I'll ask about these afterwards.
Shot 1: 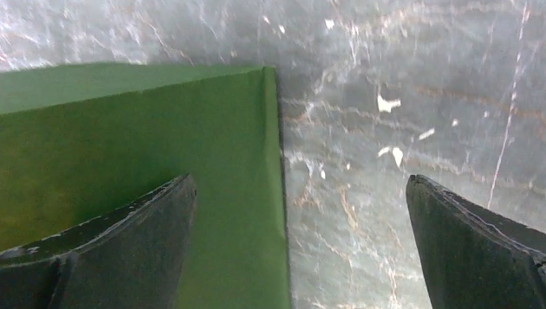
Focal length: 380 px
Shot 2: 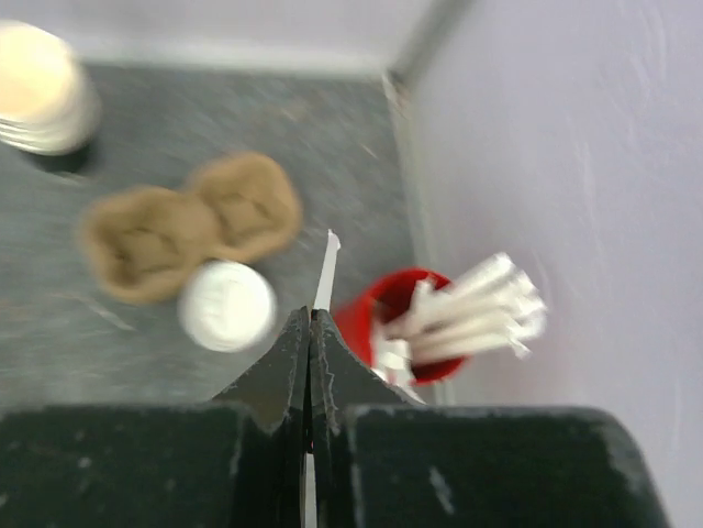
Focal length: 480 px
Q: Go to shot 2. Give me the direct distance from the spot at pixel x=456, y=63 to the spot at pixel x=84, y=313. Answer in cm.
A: 56.1
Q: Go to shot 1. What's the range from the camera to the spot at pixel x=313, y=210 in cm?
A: 21.1
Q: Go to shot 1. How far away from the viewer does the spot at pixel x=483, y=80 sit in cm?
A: 14.4
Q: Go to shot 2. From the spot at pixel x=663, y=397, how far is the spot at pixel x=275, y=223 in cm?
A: 39.1
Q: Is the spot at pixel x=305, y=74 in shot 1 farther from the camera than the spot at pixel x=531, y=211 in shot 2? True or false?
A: False
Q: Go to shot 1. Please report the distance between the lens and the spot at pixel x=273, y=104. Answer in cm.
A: 19.9
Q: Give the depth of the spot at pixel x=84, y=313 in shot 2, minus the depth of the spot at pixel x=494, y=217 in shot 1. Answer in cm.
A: 39.8
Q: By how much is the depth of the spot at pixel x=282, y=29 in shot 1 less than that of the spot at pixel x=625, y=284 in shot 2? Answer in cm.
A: 21.7
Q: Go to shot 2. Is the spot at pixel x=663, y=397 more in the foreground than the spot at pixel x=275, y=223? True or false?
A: True
